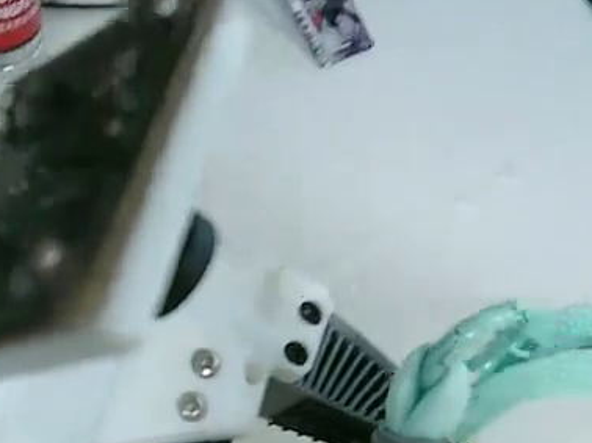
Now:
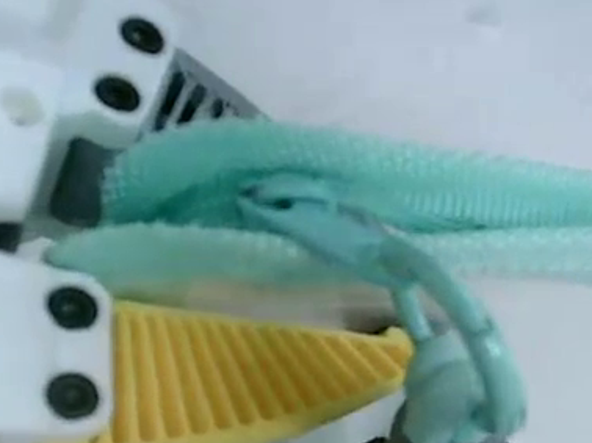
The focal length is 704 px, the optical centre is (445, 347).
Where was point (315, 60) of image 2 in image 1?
[336, 226]
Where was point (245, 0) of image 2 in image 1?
[279, 178]
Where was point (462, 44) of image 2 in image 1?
[460, 213]
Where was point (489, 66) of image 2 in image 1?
[482, 231]
